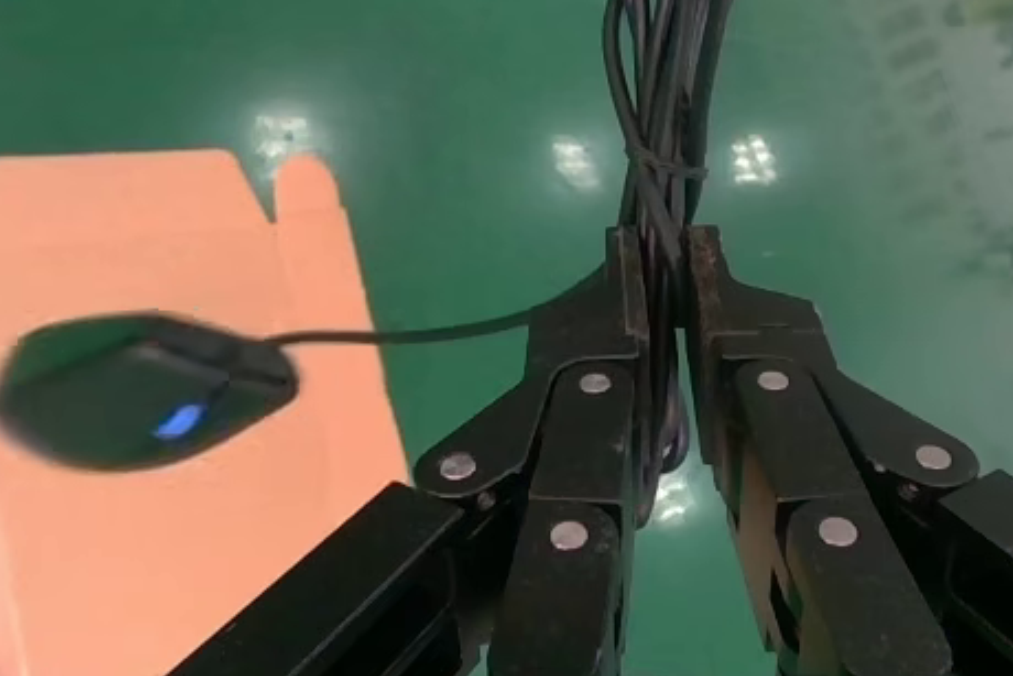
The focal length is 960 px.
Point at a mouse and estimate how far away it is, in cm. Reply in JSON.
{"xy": [128, 388], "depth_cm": 48.2}
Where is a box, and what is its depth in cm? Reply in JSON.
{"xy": [109, 564], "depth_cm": 45.1}
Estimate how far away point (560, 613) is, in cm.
8.1
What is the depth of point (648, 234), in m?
0.150
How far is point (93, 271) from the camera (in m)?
0.488
